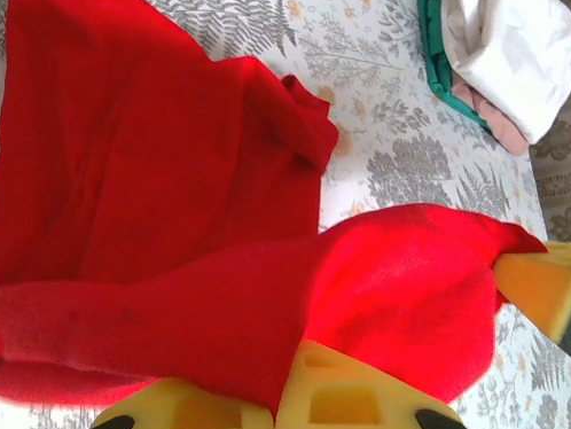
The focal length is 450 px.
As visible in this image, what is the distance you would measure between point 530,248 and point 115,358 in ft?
0.653

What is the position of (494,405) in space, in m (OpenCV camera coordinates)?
(0.222, 0.203, 0.488)

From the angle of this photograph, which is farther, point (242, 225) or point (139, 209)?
point (242, 225)

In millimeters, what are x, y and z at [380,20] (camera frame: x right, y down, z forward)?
(100, -205, 468)

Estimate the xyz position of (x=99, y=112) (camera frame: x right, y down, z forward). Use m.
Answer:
(-0.102, -0.056, 0.239)

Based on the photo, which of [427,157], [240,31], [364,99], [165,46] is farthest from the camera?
[427,157]

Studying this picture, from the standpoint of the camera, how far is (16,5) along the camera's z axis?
0.221 meters

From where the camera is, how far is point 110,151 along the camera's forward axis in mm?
236

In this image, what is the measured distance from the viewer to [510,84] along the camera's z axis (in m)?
0.490

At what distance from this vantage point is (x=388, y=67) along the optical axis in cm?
46.3

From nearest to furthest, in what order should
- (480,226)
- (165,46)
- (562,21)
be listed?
(480,226), (165,46), (562,21)

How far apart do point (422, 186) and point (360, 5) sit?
0.195 metres

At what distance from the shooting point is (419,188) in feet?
1.513

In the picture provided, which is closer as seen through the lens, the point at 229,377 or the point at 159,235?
the point at 229,377

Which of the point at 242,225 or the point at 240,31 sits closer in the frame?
the point at 242,225

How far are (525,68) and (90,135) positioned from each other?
18.73 inches

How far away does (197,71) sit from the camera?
0.913 feet

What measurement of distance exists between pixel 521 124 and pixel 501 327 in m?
0.247

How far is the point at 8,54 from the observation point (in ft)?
0.708

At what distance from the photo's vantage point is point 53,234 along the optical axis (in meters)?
0.210

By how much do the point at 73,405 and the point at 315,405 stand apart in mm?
184

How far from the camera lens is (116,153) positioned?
0.238 metres

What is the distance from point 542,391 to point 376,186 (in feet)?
1.224
